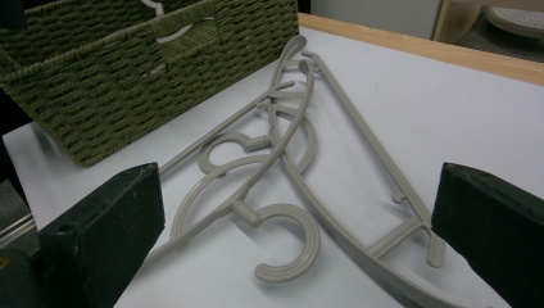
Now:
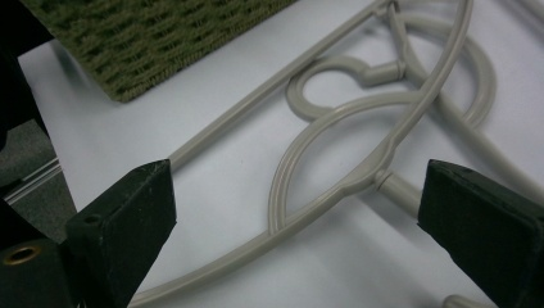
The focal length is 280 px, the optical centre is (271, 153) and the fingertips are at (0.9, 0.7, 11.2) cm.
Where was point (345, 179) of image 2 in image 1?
[218, 207]
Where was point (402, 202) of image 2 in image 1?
[246, 219]
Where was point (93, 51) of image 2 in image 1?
[65, 134]
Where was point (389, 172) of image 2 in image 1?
[241, 201]
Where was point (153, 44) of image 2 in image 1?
[109, 127]
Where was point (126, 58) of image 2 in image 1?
[89, 137]
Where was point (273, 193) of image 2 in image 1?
[176, 219]
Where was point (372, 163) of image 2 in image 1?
[234, 196]
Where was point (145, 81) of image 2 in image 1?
[102, 152]
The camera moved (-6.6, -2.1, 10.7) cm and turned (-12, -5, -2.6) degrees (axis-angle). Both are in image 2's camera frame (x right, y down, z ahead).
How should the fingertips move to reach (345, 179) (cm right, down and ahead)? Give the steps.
Same point in image 1: (218, 207)
Lens distortion: small
Without the rotation = (218, 207) rotated by (12, 5, 2.6) degrees = (243, 146)
Shift in x = 243 - 345 = -102 px
Pixels from centre = 243 - 271 = -28 px
Depth = (focal length · move right - pixels from centre · move ahead) / shift = (280 · (-6.6) - (-28) · 10.7) / (-102) = (-1848 - (-299.6)) / (-102) = -1548.4 / (-102) = 15.2 cm
Right of the camera = (x - centre x) · depth / focal length = (345 - 271) · 15.2 / 280 = 4.0 cm
Down from the camera = (y - centre y) · depth / focal length = (179 - 153) · 15.2 / 280 = 1.4 cm
From the fingertips = (right, down, depth) - fingertips = (4.0, 1.4, 15.2) - (0.9, 0.7, 11.2) = (3.1, 0.7, 4.0) cm
Is that point where the fingertips would close? no
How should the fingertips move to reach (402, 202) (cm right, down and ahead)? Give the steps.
Same point in image 1: (246, 219)
Lens distortion: small
Without the rotation = (246, 219) rotated by (12, 5, 2.6) degrees = (269, 158)
Shift in x = 269 - 402 = -133 px
Pixels from centre = 269 - 271 = -2 px
Depth = (focal length · move right - pixels from centre · move ahead) / shift = (280 · (-6.6) - (-2) · 10.7) / (-133) = (-1848 - (-21.4)) / (-133) = -1826.6 / (-133) = 13.7 cm
Right of the camera = (x - centre x) · depth / focal length = (402 - 271) · 13.7 / 280 = 6.4 cm
Down from the camera = (y - centre y) · depth / focal length = (202 - 153) · 13.7 / 280 = 2.4 cm
From the fingertips = (right, down, depth) - fingertips = (6.4, 2.4, 13.7) - (0.9, 0.7, 11.2) = (5.5, 1.7, 2.5) cm
Is that point where the fingertips would close? no
